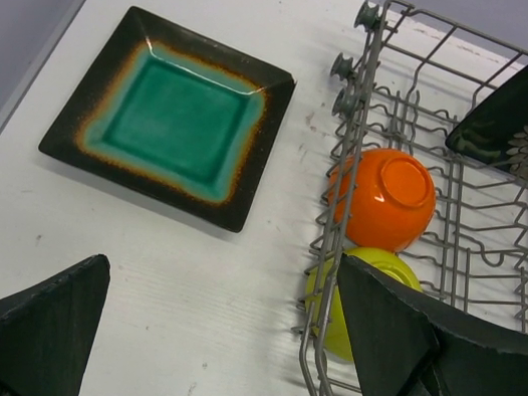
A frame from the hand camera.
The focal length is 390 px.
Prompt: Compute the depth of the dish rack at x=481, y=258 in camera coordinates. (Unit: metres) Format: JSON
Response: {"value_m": 0.44}

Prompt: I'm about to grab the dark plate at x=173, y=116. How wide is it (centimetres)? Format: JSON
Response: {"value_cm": 21}

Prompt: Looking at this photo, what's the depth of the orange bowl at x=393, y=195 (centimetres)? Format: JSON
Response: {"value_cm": 38}

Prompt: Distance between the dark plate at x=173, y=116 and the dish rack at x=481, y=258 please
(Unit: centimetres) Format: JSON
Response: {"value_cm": 38}

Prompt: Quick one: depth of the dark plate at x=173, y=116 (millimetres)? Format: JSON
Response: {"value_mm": 419}

